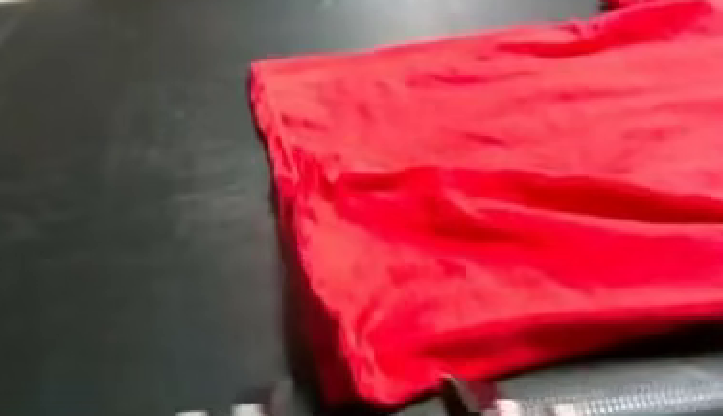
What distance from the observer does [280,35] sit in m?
0.546

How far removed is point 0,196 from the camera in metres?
0.373

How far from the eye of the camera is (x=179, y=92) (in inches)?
18.61

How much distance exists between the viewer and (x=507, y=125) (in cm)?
38.7

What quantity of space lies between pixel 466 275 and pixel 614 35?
11.49 inches

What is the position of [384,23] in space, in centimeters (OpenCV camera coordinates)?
(1.9, -15.9, 55.7)

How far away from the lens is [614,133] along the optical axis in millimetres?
374

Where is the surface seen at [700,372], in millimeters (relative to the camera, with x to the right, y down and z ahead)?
(131, 64, 242)

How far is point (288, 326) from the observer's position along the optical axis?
0.914 feet

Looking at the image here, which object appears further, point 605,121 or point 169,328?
point 605,121

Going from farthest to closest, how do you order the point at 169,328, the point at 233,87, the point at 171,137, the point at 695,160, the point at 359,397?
the point at 233,87 → the point at 171,137 → the point at 695,160 → the point at 169,328 → the point at 359,397

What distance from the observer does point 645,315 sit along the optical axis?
24.8cm

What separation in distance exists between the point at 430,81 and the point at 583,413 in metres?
0.268

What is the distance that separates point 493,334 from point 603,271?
0.058 meters

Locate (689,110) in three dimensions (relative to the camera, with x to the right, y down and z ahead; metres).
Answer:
(0.198, -0.059, 0.390)

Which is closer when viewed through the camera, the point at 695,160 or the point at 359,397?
the point at 359,397

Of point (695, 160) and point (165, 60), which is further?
point (165, 60)

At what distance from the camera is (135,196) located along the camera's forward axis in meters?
0.366

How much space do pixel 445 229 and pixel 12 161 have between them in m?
0.289

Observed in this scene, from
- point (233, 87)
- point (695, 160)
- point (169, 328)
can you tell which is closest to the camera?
point (169, 328)

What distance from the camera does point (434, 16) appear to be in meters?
0.564

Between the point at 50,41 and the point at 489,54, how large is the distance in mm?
387

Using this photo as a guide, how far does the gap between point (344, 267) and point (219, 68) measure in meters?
0.279
